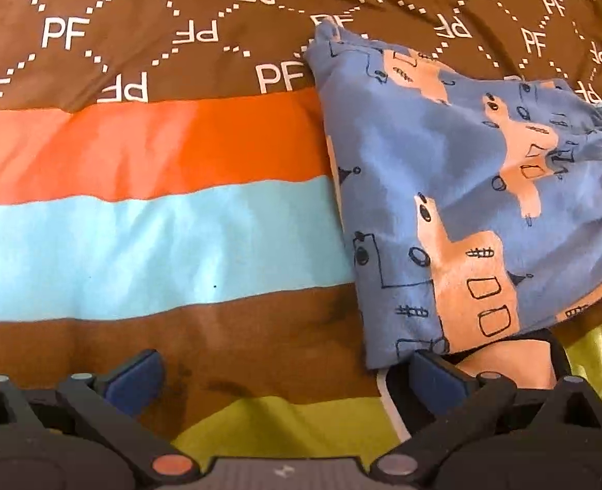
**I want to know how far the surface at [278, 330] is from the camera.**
16.7 cm

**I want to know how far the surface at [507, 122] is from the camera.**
19.0 cm

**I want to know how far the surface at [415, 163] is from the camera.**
18.1 cm

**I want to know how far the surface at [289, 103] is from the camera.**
23.2 cm

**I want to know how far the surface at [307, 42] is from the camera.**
25.1 cm

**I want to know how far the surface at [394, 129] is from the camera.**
18.4 cm

